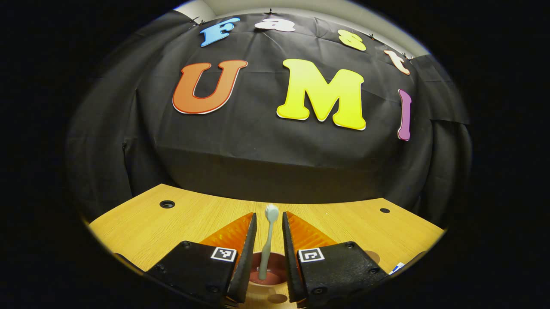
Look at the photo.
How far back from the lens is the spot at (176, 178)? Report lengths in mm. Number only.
419
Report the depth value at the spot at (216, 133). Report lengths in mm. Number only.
409
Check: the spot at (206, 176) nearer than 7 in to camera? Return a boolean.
False
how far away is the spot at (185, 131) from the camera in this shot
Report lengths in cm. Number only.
39.6
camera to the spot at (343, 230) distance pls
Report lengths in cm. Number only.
29.4
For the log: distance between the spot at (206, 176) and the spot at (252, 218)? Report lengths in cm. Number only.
36.0
